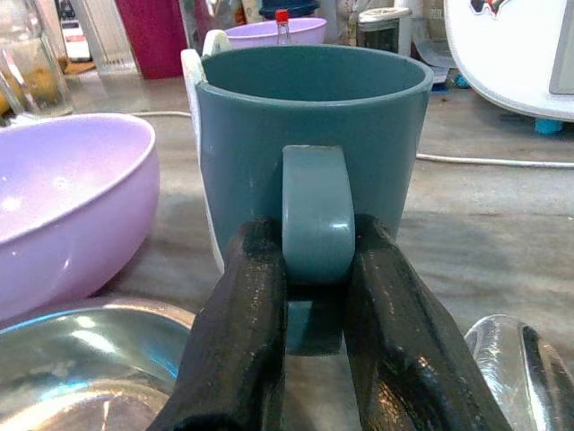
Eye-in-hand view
what depth is the point at [289, 102] at
Report lengths in m. roughly 0.089 meters
Looking at this photo, what's the depth of the point at [49, 277] (m)? roughly 0.133 meters
Along the viewing direction, how far away is the point at [333, 206] (m)? roughly 0.076 meters
Report the depth value at the point at [16, 118]. Report lengths in m. roughly 0.406 meters
